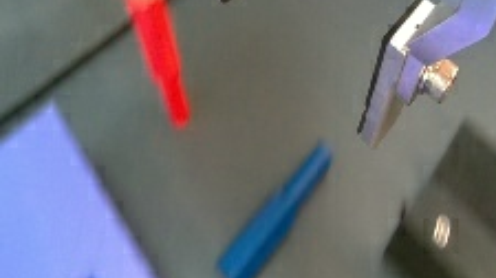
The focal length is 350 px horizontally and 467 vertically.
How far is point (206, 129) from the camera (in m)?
0.285
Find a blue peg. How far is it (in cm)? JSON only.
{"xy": [274, 221], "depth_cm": 22.7}
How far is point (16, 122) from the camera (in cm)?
29.0
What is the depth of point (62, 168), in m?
0.208
